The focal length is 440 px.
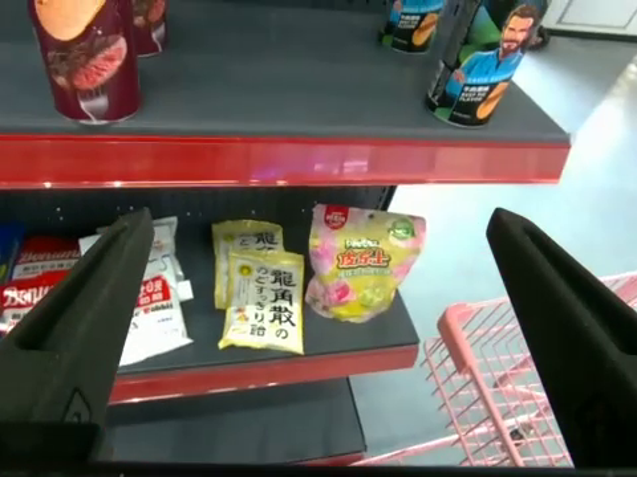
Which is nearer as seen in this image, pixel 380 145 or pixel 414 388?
pixel 380 145

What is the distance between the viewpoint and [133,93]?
324mm

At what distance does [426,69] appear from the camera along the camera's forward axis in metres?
0.501

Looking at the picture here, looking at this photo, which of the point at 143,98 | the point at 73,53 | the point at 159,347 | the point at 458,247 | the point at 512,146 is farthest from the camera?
the point at 458,247

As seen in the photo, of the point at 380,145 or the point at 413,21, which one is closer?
the point at 380,145

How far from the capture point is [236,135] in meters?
0.346

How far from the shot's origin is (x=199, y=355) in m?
0.650

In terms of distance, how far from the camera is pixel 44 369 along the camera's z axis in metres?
0.068

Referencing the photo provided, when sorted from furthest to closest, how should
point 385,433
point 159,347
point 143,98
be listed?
point 385,433
point 159,347
point 143,98

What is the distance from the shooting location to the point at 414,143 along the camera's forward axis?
1.297 feet

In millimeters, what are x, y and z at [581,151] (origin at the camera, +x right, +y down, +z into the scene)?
(1391, -462, 2423)

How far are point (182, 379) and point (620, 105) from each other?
3.257 metres

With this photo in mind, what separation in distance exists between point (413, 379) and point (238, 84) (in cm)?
112.5

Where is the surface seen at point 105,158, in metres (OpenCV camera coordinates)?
(-0.162, -0.061, 0.318)

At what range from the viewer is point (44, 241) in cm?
71.9

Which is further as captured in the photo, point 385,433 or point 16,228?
point 385,433

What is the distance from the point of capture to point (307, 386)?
1.063m

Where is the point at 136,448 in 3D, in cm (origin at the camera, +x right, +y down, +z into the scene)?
(-39.1, 45.1, 89.9)

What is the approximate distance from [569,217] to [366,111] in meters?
1.934

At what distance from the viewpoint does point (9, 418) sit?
0.060 m

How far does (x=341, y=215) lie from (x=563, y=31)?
152.96 inches

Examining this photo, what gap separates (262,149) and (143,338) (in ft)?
1.370

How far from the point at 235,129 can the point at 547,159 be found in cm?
31.4
